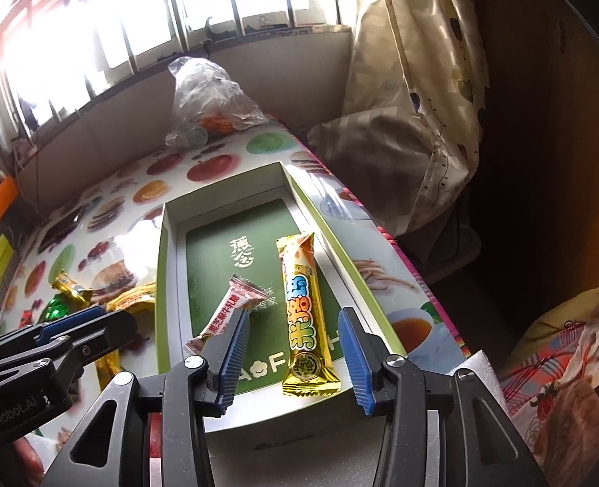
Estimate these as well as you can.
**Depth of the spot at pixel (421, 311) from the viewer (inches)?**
Looks like 6.5 in.

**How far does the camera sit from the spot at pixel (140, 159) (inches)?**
About 20.9 in from the camera.

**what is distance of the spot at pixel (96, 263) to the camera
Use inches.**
It's about 10.2 in away.

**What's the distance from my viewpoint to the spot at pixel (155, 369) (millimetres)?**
The spot at pixel (155, 369) sits about 159 mm away.

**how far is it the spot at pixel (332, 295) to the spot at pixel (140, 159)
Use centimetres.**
~62.5 cm

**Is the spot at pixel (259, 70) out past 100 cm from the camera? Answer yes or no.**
no

